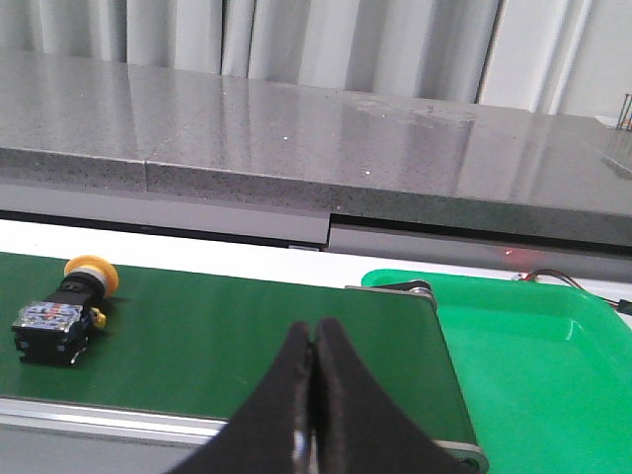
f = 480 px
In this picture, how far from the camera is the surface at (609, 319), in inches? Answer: 18.7 inches
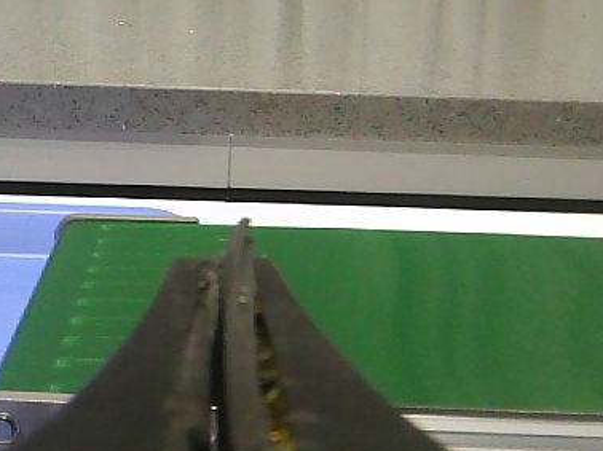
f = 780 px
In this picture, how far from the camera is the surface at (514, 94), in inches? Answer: 24.3 inches
